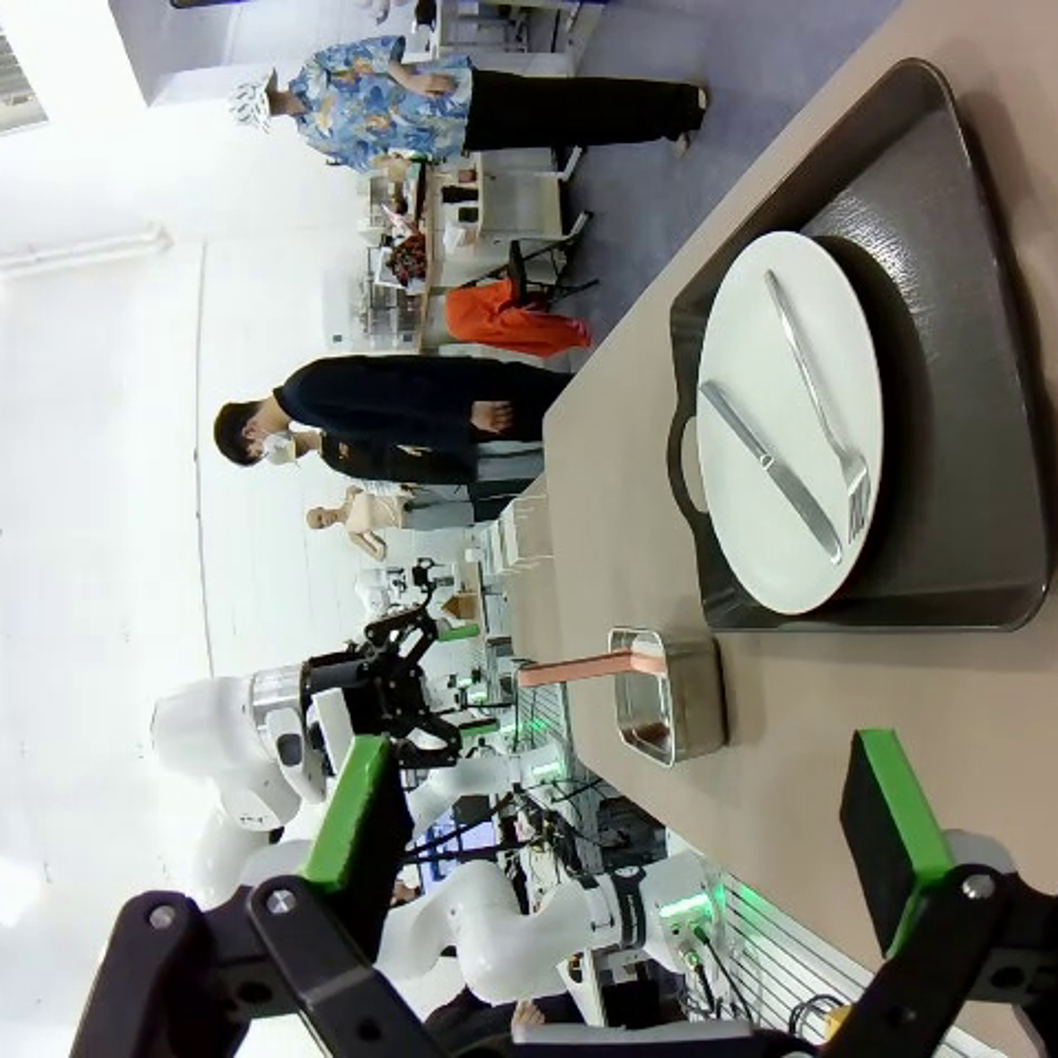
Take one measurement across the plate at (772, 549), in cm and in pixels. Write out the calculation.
Real size ≈ 25.6 cm
Edge pixels: (790, 232), (790, 613)
Apparent size = 613 - 232 = 381 px
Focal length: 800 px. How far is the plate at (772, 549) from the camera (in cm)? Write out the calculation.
Distance from the camera = focal length · real size / apparent size = 800 · 25.6 / 381 = 53.8 cm
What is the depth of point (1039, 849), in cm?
34.7
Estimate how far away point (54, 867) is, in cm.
338.3
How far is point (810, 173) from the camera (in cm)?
45.5
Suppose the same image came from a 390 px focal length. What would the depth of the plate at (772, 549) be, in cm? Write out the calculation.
Distance from the camera = focal length · real size / apparent size = 390 · 25.6 / 381 = 26.2 cm
